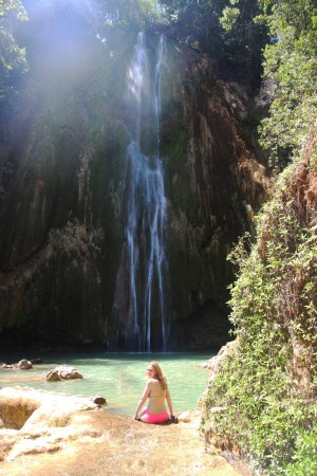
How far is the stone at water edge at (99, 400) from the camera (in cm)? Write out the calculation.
Opposite edges: (92, 401), (106, 401)
Actual size ≈ 21.5 cm
Size in the image = 106 - 92 = 14 px
Focal length ≈ 470 px
Depth = focal length × actual size / size in the image = 470 × 21.5 / 14 = 721.8 cm
